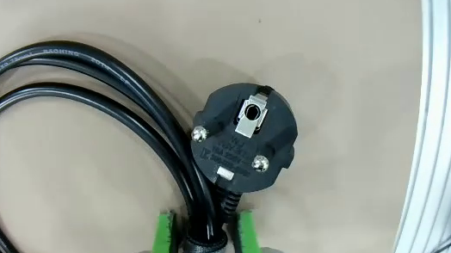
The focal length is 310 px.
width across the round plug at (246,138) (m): 0.035
